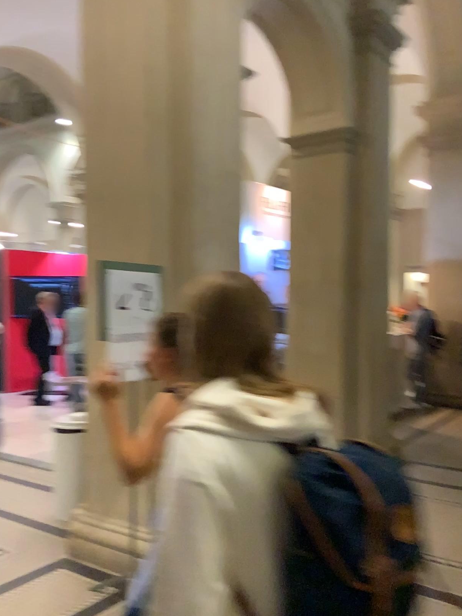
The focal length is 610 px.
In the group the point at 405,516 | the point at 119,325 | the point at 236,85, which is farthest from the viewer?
the point at 236,85

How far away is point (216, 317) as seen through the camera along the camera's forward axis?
1166mm

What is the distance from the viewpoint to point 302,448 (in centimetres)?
106

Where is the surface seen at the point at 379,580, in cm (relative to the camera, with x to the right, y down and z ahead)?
(24, 43, 96)

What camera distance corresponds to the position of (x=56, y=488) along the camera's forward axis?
4.43 metres

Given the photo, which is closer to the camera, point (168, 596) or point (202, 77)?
point (168, 596)

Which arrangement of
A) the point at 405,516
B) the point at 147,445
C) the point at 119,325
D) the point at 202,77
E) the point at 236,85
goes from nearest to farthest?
the point at 405,516, the point at 147,445, the point at 119,325, the point at 202,77, the point at 236,85

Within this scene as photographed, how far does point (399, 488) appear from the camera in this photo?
39.8 inches

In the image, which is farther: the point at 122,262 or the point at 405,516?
the point at 122,262

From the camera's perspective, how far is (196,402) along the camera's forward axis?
1.13 m

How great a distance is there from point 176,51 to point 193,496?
321 centimetres

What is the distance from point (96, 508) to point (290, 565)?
2.98 meters

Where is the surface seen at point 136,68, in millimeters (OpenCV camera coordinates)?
(-552, -1400, 3593)

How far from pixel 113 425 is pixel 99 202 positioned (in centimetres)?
208

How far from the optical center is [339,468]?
101 cm

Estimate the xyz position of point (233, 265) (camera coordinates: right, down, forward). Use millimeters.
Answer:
(17, -271, 3893)

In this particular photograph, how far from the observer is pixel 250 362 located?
118 centimetres

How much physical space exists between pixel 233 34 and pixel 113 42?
2.59 ft

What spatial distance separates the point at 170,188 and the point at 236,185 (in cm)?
53

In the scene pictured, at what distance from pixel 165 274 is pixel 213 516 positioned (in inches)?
104

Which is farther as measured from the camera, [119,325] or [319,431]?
[119,325]

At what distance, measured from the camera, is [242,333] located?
1.16m

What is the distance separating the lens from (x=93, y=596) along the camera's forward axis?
10.6ft
